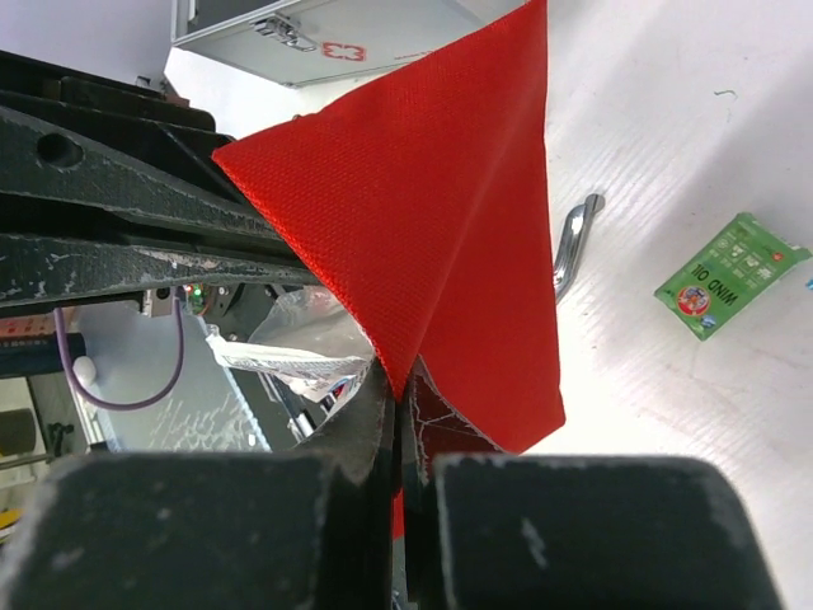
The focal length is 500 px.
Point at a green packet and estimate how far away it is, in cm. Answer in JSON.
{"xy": [746, 257], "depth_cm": 23.3}
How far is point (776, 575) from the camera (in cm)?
24.5
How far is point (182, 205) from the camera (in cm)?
12.3
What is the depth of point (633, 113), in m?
0.282
